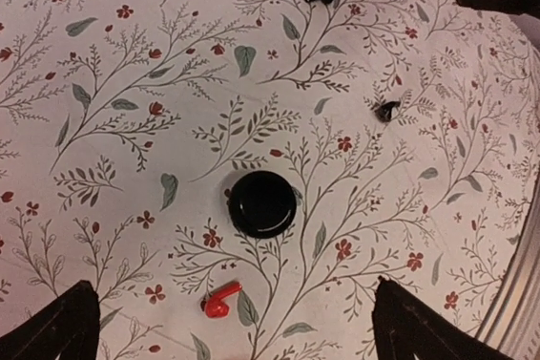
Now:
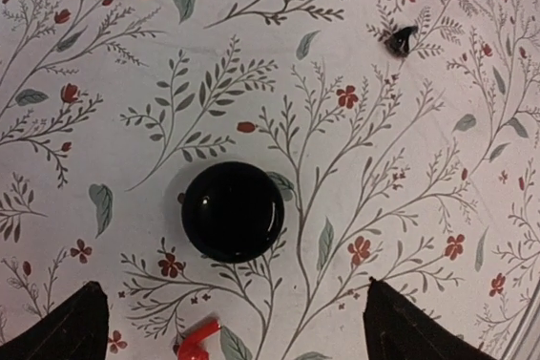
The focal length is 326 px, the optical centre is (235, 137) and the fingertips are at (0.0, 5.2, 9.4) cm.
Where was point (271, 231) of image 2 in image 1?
[286, 219]
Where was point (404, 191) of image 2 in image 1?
[378, 213]
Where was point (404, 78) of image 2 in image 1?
[385, 137]
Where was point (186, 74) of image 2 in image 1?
[240, 112]
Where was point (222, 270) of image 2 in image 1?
[247, 247]
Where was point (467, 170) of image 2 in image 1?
[427, 207]
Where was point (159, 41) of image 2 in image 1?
[224, 87]
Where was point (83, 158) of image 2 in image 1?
[160, 154]
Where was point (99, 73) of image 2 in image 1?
[180, 99]
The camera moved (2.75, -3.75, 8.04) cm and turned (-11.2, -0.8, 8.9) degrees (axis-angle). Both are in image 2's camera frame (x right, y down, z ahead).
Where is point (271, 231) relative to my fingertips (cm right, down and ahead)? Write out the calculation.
Match in image 1: (286, 219)
Lens distortion: small
With the camera's turn undone = (286, 219) rotated by (11.2, 0.8, -8.9) degrees = (296, 145)
Parallax in y = 145 - 231 = -86 px
Pixels from centre = 145 - 137 = 8 px
Depth = (focal length * move down - pixels from centre * move ahead) / parallax = (326 * (-3.75) - 8 * 8.04) / (-86) = (-1222.5 - 64.32) / (-86) = -1286.82 / (-86) = 15.0 cm
Right of the camera = (x - centre x) * depth / focal length = (271 - 235) * 15.0 / 326 = 1.7 cm
Down from the camera = (y - centre y) * depth / focal length = (231 - 137) * 15.0 / 326 = 4.3 cm
Offset = (right, down, depth) - fingertips = (1.7, 4.3, 15.0) - (0.0, 5.2, 9.4) = (1.7, -0.9, 5.6) cm
Is that point where the fingertips would close? no
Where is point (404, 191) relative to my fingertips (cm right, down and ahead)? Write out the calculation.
Match in image 1: (378, 213)
Lens distortion: large, but it has little effect on this depth
With the camera's turn undone = (378, 213) rotated by (11.2, 0.8, -8.9) degrees = (386, 126)
Parallax in y = 126 - 191 = -65 px
Pixels from centre = 126 - 137 = -11 px
Depth = (focal length * move down - pixels from centre * move ahead) / parallax = (326 * (-3.75) - (-11) * 8.04) / (-65) = (-1222.5 - (-88.44)) / (-65) = -1134.06 / (-65) = 17.4 cm
Right of the camera ≈ 10.0 cm
Down from the camera ≈ 3.2 cm
Offset = (right, down, depth) - fingertips = (10.0, 3.2, 17.4) - (0.0, 5.2, 9.4) = (10.0, -2.0, 8.0) cm
Is that point where the fingertips would close? no
